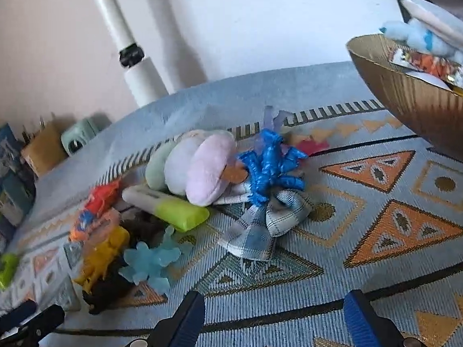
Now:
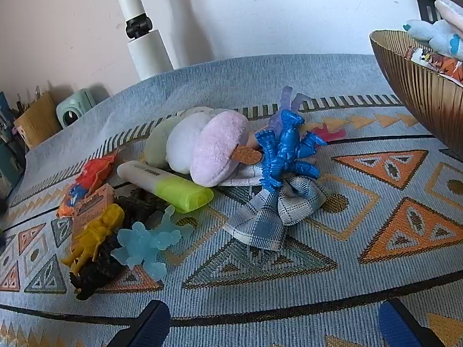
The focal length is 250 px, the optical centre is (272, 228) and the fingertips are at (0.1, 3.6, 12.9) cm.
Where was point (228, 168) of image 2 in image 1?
[219, 187]
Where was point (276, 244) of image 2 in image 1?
[266, 254]
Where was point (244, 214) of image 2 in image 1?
[236, 229]
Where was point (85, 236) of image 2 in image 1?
[95, 257]
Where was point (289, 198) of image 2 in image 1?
[275, 211]
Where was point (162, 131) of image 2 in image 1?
[160, 156]
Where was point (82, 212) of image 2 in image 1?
[92, 236]
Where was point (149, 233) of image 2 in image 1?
[152, 252]
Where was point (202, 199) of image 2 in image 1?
[199, 218]
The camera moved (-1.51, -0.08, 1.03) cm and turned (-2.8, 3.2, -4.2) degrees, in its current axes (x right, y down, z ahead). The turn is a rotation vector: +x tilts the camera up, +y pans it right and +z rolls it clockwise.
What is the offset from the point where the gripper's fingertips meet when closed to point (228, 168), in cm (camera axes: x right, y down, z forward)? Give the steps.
Same point in image 1: (219, 187)
Lens distortion: small
Without the rotation = (219, 187) rotated by (2.8, -3.2, 4.2) degrees = (207, 169)
Shift in x = 207 - 228 = -21 px
Pixels from centre = 207 - 272 = -65 px
Depth = (focal length * move right - pixels from centre * move ahead) / shift = (250 * (-1.51) - (-65) * 1.03) / (-21) = (-377.5 - (-66.95)) / (-21) = -310.55 / (-21) = 14.8 cm
Right of the camera ≈ -2.7 cm
Down from the camera ≈ -3.7 cm
From the fingertips = (right, down, depth) - fingertips = (-2.7, -3.7, 14.8) - (0.1, 3.6, 12.9) = (-2.8, -7.3, 1.9) cm
Between the fingers? no
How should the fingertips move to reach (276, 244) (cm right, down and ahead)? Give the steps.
Same point in image 1: (266, 254)
Lens distortion: small
Without the rotation = (266, 254) rotated by (2.8, -3.2, 4.2) degrees = (251, 241)
Shift in x = 251 - 276 = -25 px
Pixels from centre = 251 - 272 = -21 px
Depth = (focal length * move right - pixels from centre * move ahead) / shift = (250 * (-1.51) - (-21) * 1.03) / (-25) = (-377.5 - (-21.63)) / (-25) = -355.87 / (-25) = 14.2 cm
Right of the camera = (x - centre x) * depth / focal length = (276 - 272) * 14.2 / 250 = 0.2 cm
Down from the camera = (y - centre y) * depth / focal length = (244 - 228) * 14.2 / 250 = 0.9 cm
From the fingertips = (right, down, depth) - fingertips = (0.2, 0.9, 14.2) - (0.1, 3.6, 12.9) = (0.1, -2.7, 1.3) cm
Between the fingers? no
